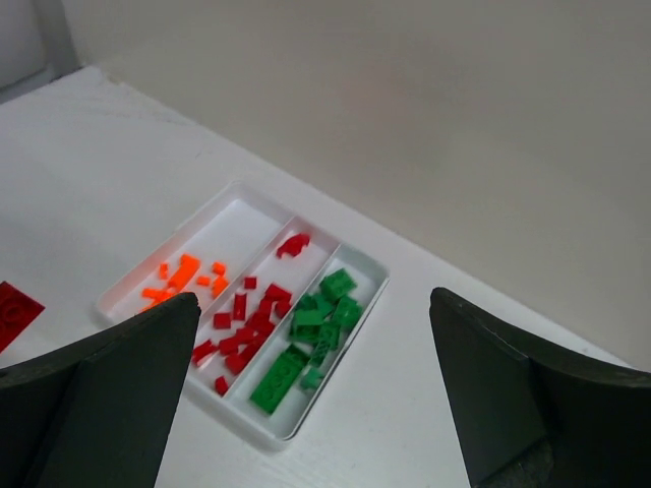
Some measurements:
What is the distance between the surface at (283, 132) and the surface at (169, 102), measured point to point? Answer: Approximately 237 mm
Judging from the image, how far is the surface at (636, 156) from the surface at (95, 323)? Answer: Approximately 628 mm
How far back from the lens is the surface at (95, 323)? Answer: Approximately 466 mm
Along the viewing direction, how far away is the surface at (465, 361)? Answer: Approximately 111 mm
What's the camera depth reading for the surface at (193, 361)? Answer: Approximately 449 mm
